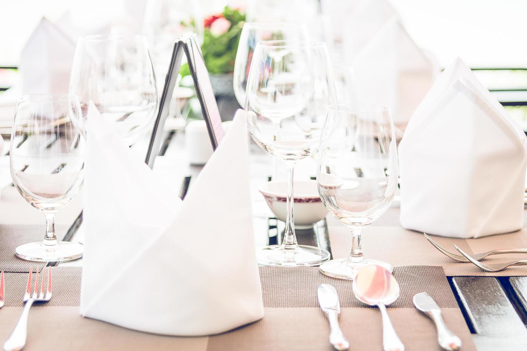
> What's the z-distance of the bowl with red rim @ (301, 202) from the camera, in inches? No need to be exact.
41
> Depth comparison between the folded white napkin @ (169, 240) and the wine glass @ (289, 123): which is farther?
wine glass
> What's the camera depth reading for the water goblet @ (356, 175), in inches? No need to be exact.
34
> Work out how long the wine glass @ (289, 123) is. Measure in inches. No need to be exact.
9
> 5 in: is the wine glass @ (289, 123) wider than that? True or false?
False.
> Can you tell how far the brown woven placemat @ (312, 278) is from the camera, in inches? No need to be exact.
36
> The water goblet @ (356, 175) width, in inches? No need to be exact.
3
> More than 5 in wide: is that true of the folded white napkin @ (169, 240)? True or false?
True.
